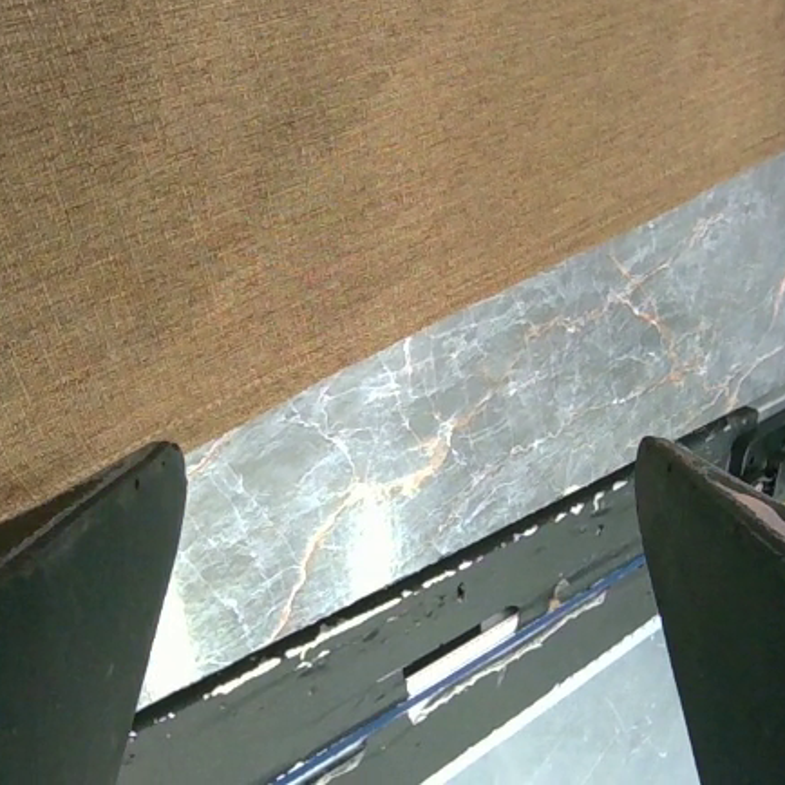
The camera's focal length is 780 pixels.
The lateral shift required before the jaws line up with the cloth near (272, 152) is 3.8 centimetres to the left.
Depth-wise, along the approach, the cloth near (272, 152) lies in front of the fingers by 10.6 centimetres.
